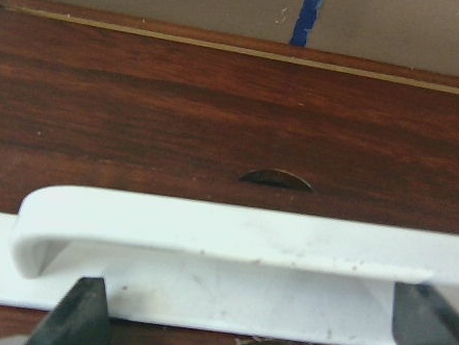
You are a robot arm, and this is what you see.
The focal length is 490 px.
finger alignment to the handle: 0 cm to the left, then 2 cm up
